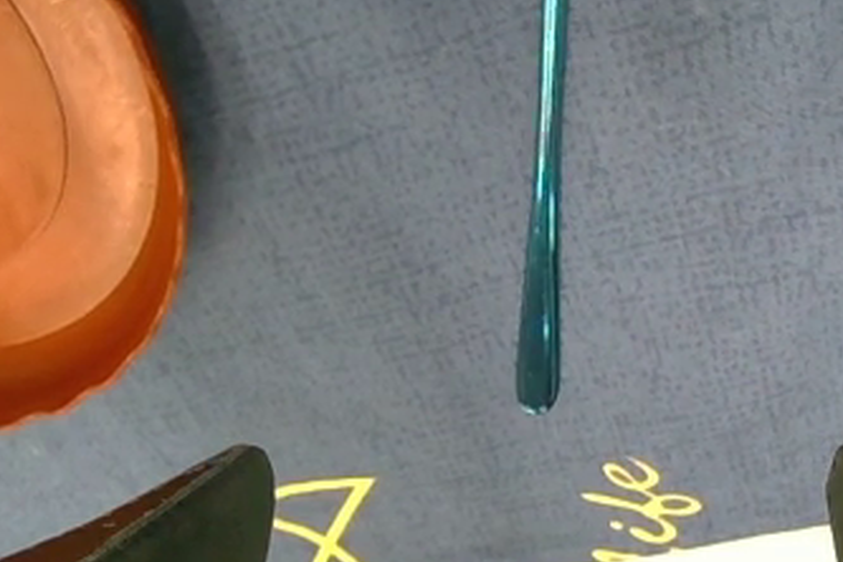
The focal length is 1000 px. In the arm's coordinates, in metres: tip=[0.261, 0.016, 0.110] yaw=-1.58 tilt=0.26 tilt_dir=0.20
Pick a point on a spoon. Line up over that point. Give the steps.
Spoon: at (548, 87)
Spot straight below the gripper: (575, 175)
Error right in the image ~ -0.006 m
Error up in the image ~ 0.021 m
Image right, in the arm's axes = (cos(yaw), sin(yaw)) = (cos(-1.58), sin(-1.58)) = (-0.009, -1.000)
Image up, in the arm's axes = (-sin(yaw), cos(yaw)) = (1.000, -0.009)
Move = error right * image right + error up * image up = -0.006 * (-0.009, -1.000) + 0.021 * (1.000, -0.009) = (0.021, 0.006) m
Target = tip + move = (0.261, 0.016) + (0.021, 0.006) = (0.282, 0.022) m
Distance to move = sqrt(0.021**2 + 0.006**2) = 0.022 m
Lined up before moving (within 0.02 m)? 0.022 >= 0.02, so no
